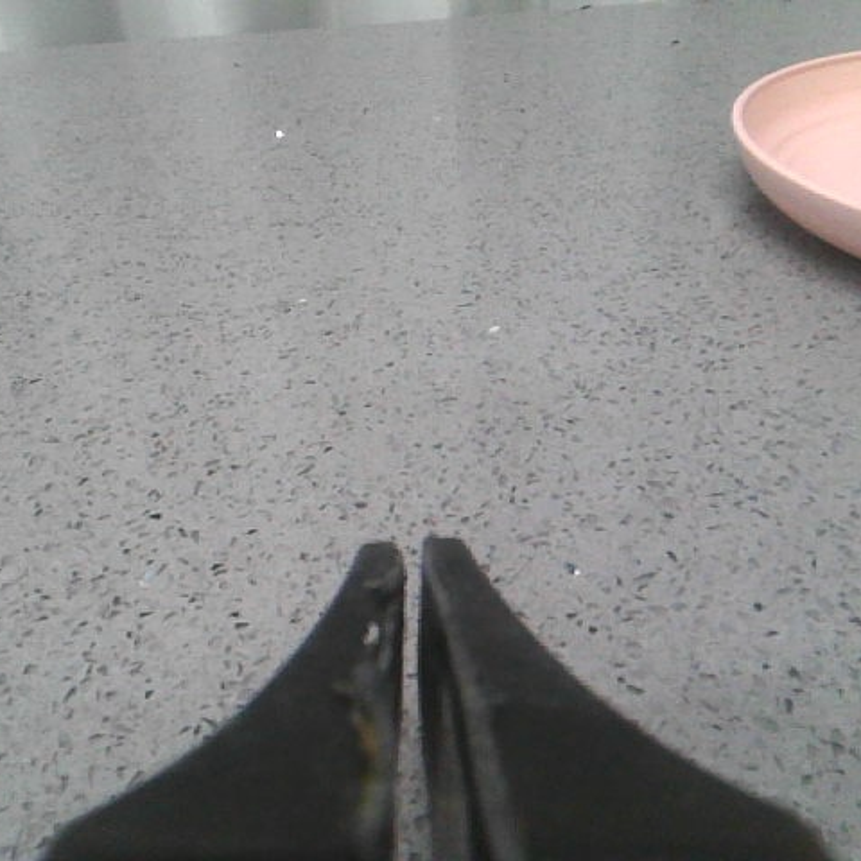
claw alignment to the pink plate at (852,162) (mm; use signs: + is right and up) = [169, 37]
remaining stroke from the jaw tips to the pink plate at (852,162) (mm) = 239
